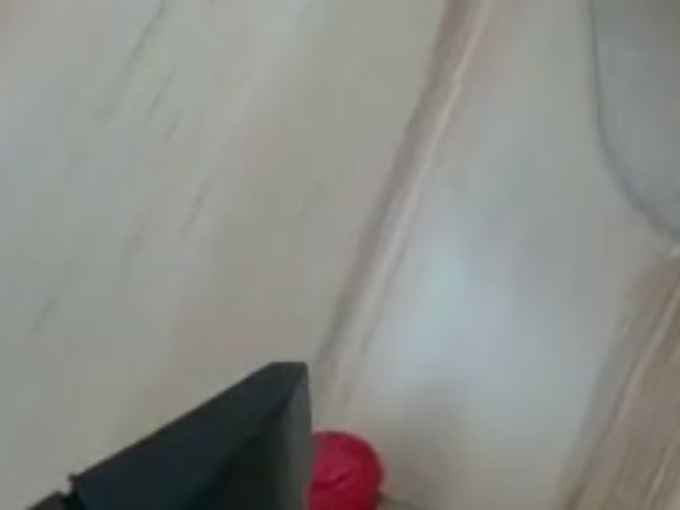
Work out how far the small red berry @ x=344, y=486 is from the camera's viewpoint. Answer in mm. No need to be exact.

196 mm.

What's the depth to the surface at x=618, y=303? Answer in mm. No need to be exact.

216 mm.

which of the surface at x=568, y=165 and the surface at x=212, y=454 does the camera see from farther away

The surface at x=568, y=165.

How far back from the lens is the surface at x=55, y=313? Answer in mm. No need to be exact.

209 mm.

